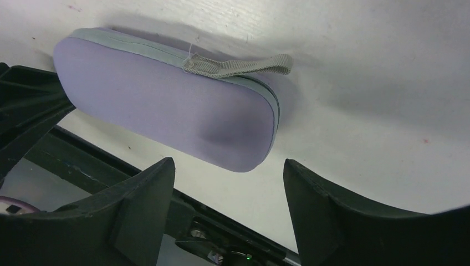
Counting only the direction the gripper points, the narrow grey woven strap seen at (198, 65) is ahead of the jaw tips by 50 millimetres.
For the fingers to line up with the narrow grey woven strap, the hand should shift 19 millimetres to the left.
